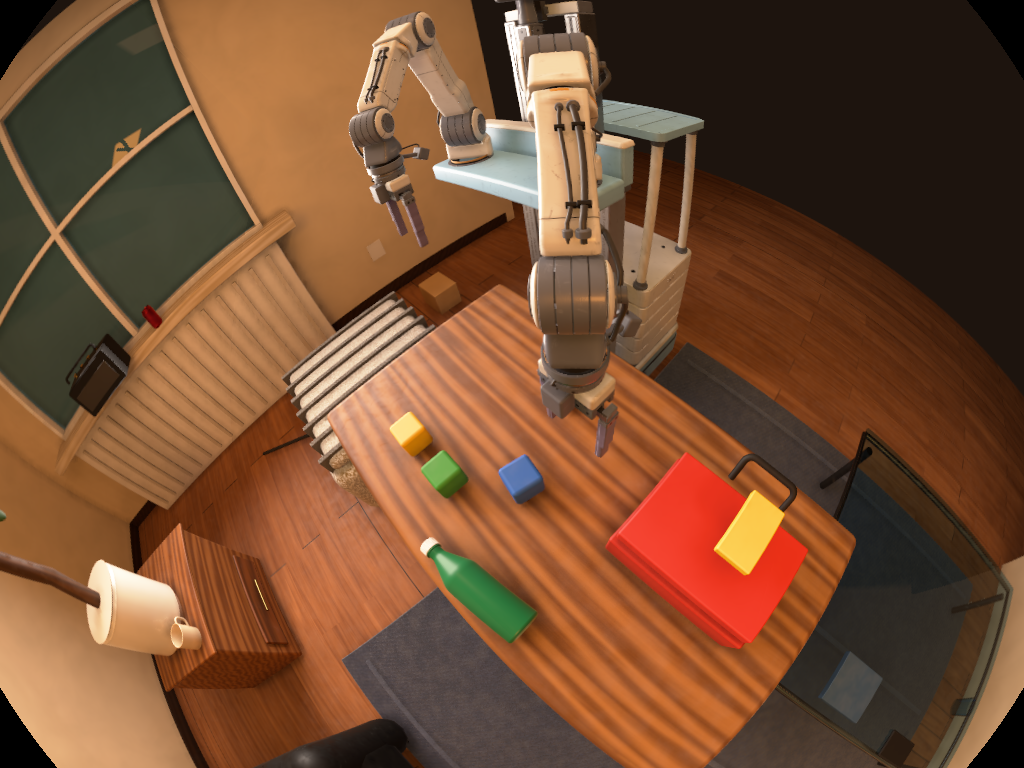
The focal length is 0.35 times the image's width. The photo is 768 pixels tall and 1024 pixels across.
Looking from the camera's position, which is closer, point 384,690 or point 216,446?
point 384,690

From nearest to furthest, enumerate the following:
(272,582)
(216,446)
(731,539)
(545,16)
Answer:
(731,539) → (545,16) → (272,582) → (216,446)

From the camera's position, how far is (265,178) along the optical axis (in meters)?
1.320

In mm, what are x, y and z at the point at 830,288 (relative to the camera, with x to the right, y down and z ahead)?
(2268, -680, 1778)

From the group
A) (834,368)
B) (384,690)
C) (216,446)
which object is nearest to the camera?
(384,690)

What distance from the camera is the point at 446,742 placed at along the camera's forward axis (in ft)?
2.717

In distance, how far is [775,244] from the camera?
2.105 m

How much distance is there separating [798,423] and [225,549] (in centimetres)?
273.0

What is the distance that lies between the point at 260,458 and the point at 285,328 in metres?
0.776

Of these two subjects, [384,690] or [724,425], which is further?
[724,425]

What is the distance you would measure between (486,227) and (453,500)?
237.3cm

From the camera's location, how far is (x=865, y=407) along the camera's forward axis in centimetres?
127.4

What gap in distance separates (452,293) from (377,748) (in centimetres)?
220.7

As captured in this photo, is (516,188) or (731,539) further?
(516,188)

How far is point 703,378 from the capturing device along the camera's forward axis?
1551 mm

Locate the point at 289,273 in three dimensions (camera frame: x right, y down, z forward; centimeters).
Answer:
(-118.7, -58.9, 159.8)

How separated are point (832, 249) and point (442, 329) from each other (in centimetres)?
324.6

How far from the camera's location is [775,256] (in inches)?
79.69

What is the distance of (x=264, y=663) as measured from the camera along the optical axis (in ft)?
2.938

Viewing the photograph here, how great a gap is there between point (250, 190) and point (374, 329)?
3.467ft

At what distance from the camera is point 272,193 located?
1.396 metres

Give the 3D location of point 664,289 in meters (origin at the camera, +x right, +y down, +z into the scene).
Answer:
(0.550, -0.341, 1.184)

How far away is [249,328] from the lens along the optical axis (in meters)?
1.581
